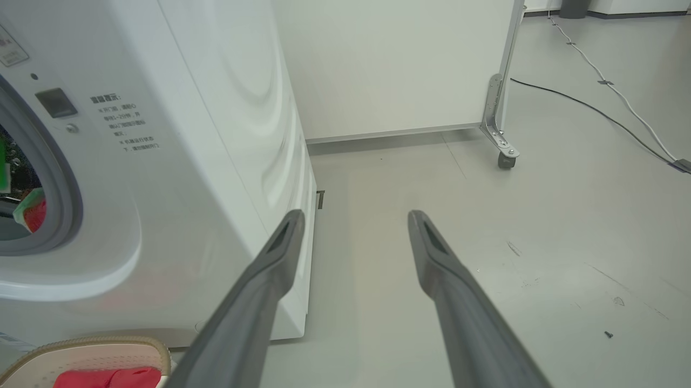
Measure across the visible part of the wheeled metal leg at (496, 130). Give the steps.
Physical span ≈ 24.7 cm
Endpoints: (488, 88), (505, 168)
Span in pixels = √((505 − 488)² + (168 − 88)²) = 82 px
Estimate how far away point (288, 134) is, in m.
0.484
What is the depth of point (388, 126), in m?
0.849
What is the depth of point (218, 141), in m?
0.236
